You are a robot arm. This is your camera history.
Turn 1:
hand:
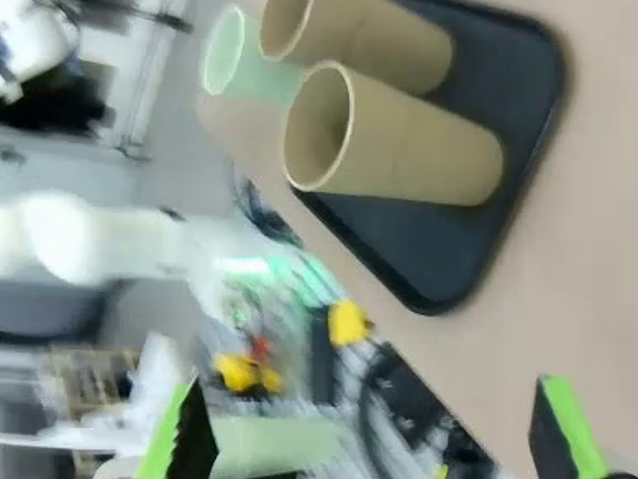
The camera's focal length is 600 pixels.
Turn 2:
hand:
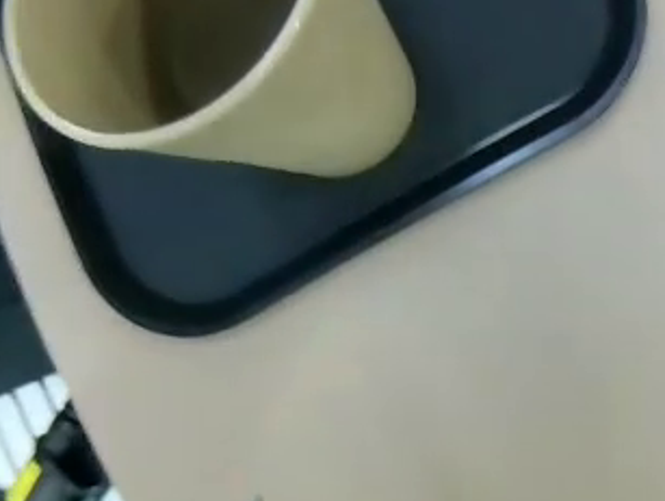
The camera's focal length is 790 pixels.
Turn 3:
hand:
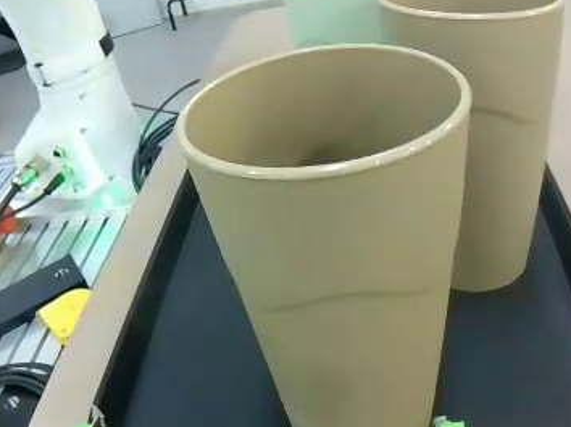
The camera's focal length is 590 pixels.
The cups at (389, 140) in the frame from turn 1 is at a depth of 371 mm.
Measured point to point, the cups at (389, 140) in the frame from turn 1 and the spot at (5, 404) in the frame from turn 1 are 3724 mm apart.
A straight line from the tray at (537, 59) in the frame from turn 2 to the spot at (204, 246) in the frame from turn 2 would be 158 mm long.
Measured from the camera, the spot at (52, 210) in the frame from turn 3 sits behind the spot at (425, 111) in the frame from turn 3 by 540 mm.
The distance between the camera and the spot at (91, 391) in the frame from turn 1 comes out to 3314 mm.
